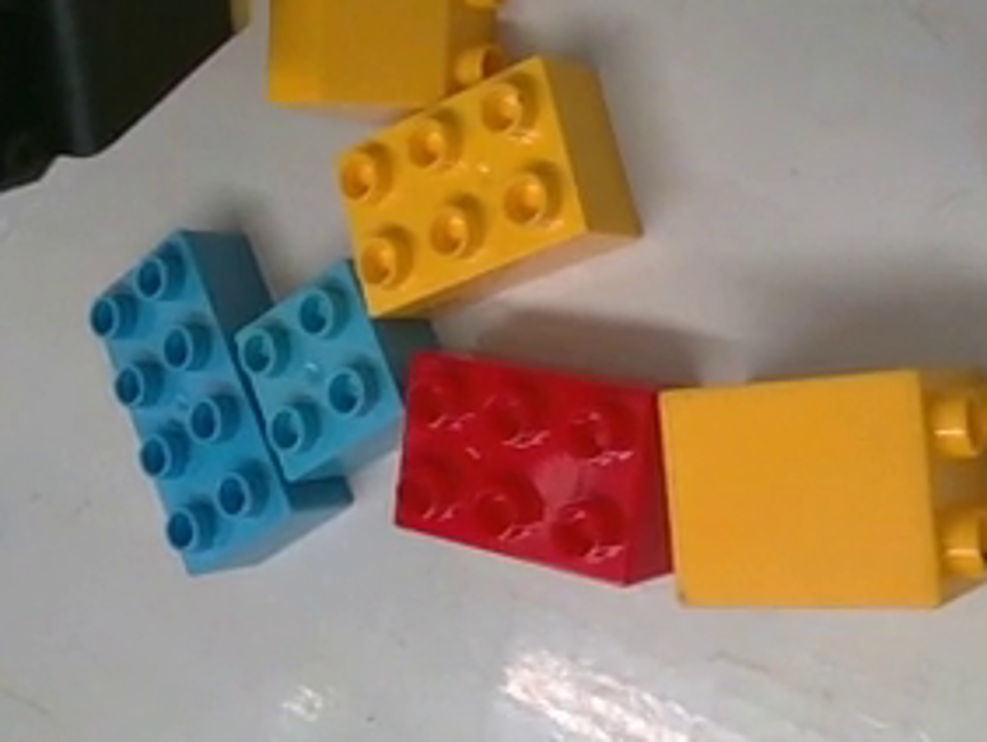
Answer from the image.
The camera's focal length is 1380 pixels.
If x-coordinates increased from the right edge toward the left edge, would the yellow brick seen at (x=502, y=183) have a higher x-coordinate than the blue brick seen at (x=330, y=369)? No
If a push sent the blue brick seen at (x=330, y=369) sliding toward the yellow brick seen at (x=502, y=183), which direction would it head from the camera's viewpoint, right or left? Right
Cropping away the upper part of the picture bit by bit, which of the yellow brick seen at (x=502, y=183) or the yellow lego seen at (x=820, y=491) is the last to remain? The yellow lego
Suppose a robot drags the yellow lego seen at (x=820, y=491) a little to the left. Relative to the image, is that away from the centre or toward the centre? Toward the centre
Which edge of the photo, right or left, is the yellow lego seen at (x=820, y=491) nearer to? Right
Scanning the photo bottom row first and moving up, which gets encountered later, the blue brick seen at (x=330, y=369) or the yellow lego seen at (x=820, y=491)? The blue brick
